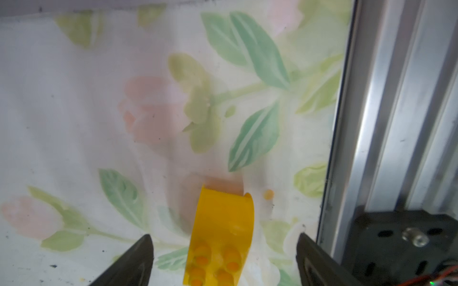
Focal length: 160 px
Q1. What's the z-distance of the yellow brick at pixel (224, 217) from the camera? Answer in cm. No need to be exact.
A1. 10 cm

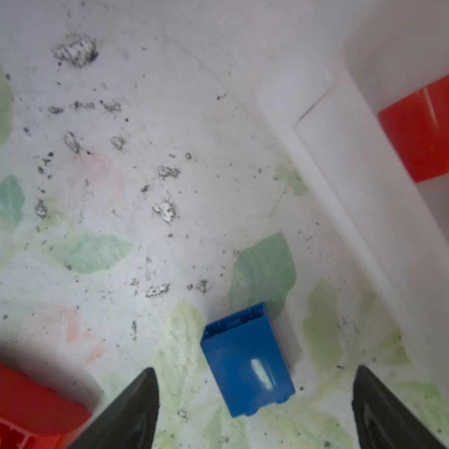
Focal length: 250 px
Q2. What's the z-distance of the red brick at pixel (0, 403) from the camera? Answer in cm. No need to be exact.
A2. 11 cm

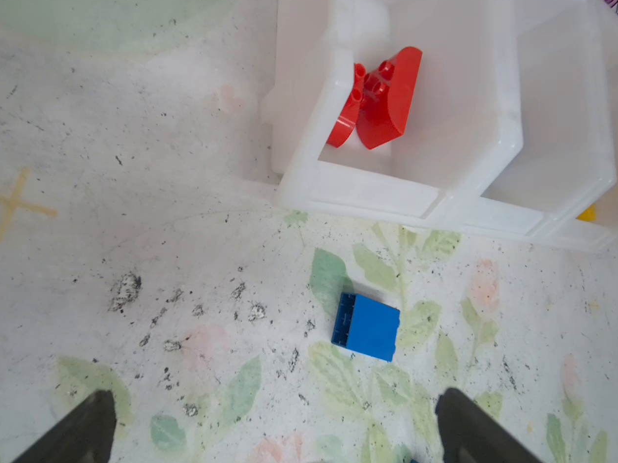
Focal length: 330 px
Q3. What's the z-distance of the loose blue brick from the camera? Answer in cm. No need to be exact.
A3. 20 cm

